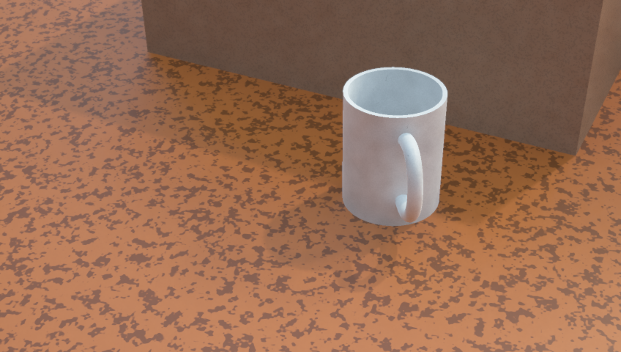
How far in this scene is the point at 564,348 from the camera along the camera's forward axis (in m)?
0.532

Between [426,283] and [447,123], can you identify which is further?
[447,123]

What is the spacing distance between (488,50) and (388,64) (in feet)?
0.283

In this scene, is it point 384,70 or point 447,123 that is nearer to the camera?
point 384,70

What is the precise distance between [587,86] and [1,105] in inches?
18.75

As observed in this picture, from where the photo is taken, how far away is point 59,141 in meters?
0.728

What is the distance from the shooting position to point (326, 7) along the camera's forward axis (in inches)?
29.06

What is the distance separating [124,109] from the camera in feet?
2.520

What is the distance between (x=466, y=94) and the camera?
71.8cm

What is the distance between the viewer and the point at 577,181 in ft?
2.204

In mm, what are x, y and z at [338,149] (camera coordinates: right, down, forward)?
(22, -20, 712)

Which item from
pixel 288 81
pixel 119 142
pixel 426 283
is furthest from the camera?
pixel 288 81

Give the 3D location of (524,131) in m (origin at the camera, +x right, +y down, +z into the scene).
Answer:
(0.166, -0.034, 0.710)

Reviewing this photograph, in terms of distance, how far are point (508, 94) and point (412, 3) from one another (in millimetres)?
101

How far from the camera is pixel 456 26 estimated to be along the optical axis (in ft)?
2.269

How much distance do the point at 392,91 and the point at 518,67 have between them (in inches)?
4.22

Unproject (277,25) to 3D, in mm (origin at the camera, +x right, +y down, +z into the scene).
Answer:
(-27, -126, 770)

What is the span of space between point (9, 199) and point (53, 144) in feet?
0.247

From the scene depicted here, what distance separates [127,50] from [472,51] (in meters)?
0.337

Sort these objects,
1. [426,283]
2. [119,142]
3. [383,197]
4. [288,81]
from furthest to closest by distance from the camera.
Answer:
[288,81] > [119,142] > [383,197] > [426,283]

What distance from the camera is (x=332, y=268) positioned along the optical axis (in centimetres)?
59.4

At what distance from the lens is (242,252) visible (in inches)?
23.97
